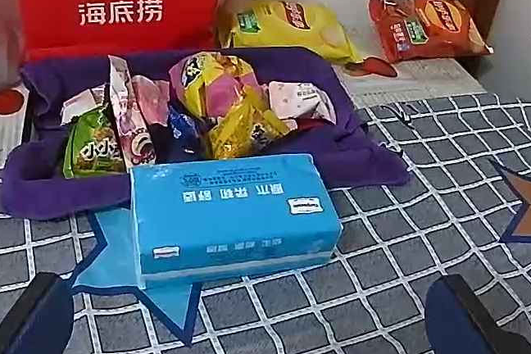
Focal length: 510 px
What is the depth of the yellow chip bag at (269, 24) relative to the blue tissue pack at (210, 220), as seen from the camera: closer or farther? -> farther
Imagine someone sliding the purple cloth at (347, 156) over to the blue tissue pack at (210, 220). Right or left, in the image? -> left
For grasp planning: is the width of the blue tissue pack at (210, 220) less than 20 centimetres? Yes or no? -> yes
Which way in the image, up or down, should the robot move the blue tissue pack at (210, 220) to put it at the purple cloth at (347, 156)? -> up
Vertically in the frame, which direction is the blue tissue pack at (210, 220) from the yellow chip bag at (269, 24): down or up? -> down
